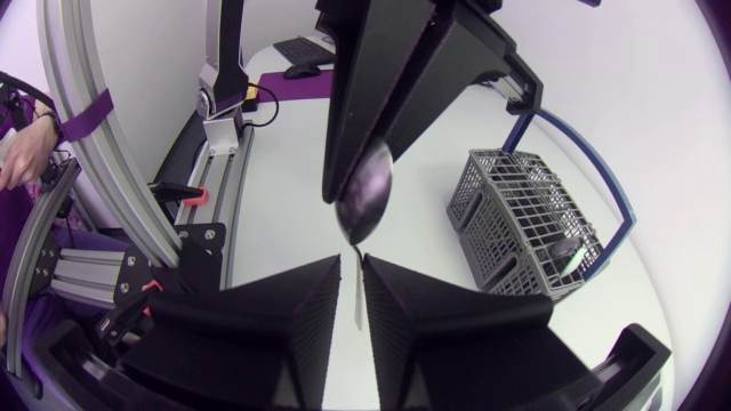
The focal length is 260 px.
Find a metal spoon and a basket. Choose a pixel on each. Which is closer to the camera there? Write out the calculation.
Metal spoon: at (366, 196), depth ~ 8.2 cm
Basket: at (525, 223), depth ~ 24.4 cm
Depths: 8.2 < 24.4
Closer to the camera: metal spoon
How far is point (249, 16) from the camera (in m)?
2.058
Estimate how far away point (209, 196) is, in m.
0.336
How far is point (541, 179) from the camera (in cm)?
29.5
